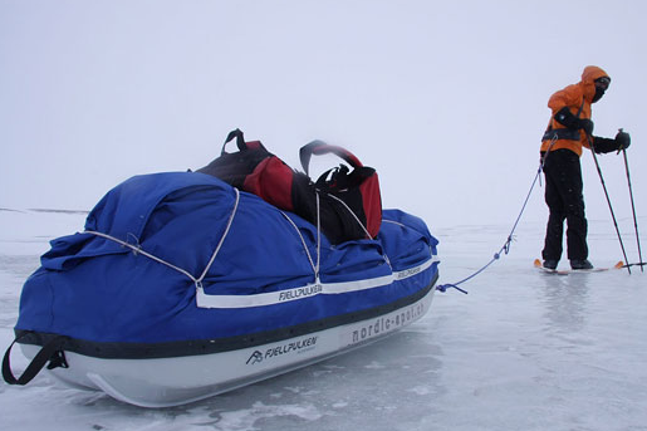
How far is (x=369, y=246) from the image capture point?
2.25 meters

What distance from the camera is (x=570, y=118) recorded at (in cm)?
490

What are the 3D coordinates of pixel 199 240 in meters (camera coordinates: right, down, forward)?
(-0.40, 0.08, 1.54)

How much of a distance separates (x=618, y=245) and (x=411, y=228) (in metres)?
7.72

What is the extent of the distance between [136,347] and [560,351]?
6.14ft

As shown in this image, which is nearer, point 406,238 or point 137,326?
point 137,326

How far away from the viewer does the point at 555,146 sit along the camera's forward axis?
511cm

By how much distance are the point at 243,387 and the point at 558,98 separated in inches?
185

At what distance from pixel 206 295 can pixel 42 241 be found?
12247 mm

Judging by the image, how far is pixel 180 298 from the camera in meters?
1.45

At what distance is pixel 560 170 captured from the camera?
201 inches

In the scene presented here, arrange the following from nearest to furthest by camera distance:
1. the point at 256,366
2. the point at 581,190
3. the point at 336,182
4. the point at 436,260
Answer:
1. the point at 256,366
2. the point at 336,182
3. the point at 436,260
4. the point at 581,190

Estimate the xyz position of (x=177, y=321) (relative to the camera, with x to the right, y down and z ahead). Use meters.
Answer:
(-0.44, 0.32, 1.42)

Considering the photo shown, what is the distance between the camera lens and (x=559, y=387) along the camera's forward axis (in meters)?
1.70

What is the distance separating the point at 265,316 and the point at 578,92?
477cm

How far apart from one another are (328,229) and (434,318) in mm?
1338

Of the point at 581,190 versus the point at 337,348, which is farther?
the point at 581,190

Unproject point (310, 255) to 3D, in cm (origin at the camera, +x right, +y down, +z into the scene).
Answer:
(-5, 16, 187)

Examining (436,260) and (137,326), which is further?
(436,260)

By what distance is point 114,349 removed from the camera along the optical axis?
1.37 metres

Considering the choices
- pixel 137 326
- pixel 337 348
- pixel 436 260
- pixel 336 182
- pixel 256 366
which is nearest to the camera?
pixel 137 326

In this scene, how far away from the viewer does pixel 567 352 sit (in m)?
2.16

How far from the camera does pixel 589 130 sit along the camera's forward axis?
16.3 feet
